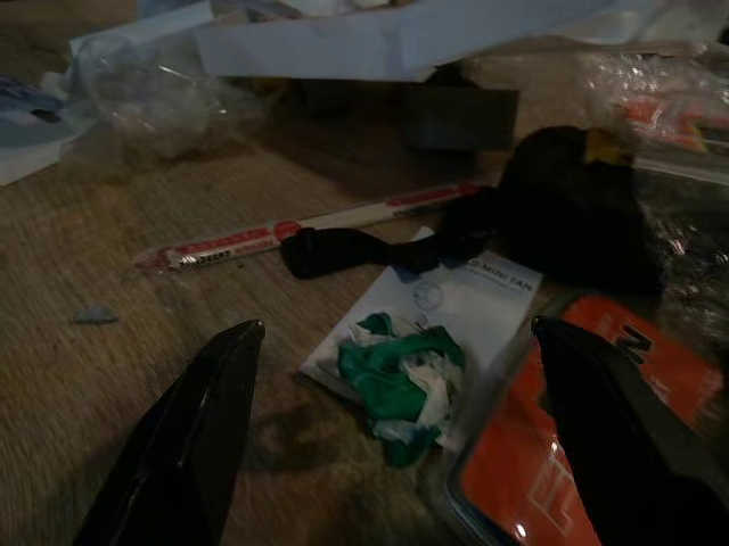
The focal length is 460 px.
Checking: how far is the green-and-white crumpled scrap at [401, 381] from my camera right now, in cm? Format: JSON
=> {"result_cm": 12.3}
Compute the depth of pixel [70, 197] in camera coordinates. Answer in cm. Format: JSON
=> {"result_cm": 17.7}
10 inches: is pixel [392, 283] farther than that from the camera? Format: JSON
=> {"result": false}
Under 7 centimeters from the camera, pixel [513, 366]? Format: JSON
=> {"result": false}
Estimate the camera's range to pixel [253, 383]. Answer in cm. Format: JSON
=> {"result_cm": 9.5}
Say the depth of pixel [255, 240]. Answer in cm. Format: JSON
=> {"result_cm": 16.7}
